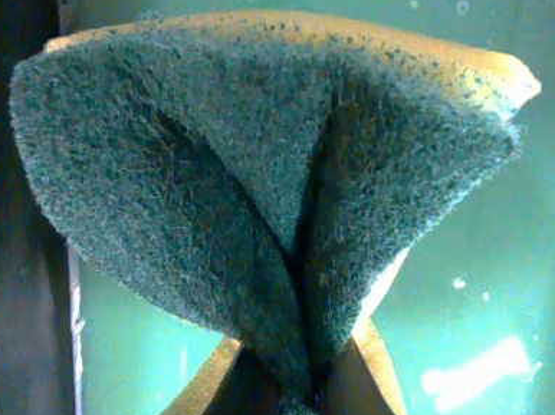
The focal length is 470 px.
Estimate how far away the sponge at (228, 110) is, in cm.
6.6
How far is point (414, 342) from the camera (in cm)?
15.7
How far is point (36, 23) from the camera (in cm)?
11.1
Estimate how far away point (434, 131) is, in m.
0.062
